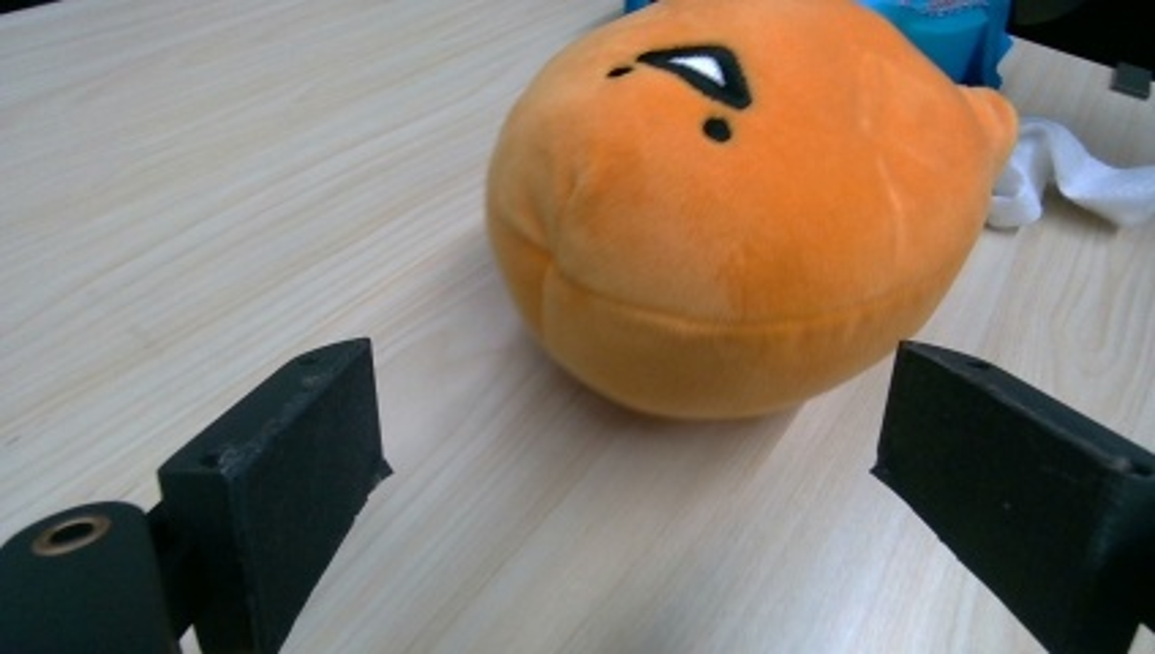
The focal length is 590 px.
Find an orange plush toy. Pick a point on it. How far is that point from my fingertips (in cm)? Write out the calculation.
Where the fingertips would meet: at (628, 366), depth ≈ 11.4 cm
Orange plush toy: at (747, 162), depth ≈ 12.5 cm
Forward = object depth - fingertip depth = 12.5 - 11.4 = 1.1 cm
Right of the fingertips ≈ 2.6 cm
Down from the fingertips ≈ -4.2 cm
Total distance = √(forward² + right² + down²) = √(1.1² + 2.6² + (-4.2)²) = 5.1 cm
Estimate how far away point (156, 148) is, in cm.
26.0
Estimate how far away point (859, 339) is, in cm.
14.0
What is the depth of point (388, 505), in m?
0.164
